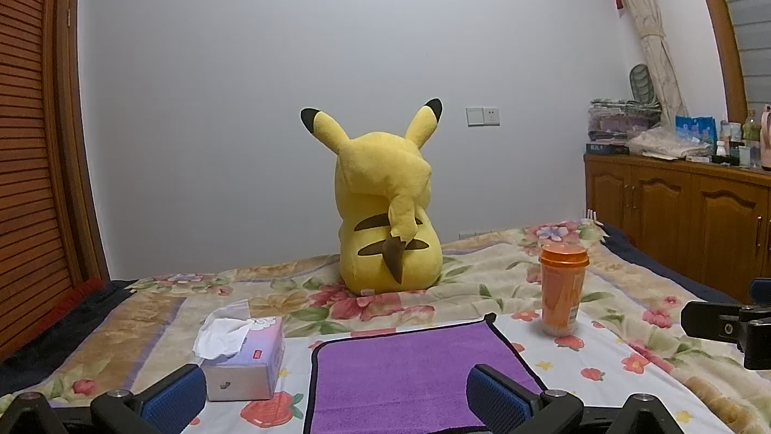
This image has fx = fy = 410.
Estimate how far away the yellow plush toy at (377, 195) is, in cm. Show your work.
Physical size: about 35.5 cm
Edge pixels: (373, 132), (385, 291)
Size in pixels = sqrt((385 - 373)^2 + (291 - 132)^2) = 159 px
Depth = focal length * physical size / size in pixels = 410 * 35.5 / 159 = 91.5 cm
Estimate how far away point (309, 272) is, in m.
1.083
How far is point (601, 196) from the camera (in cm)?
173.0
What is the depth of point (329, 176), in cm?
182.6
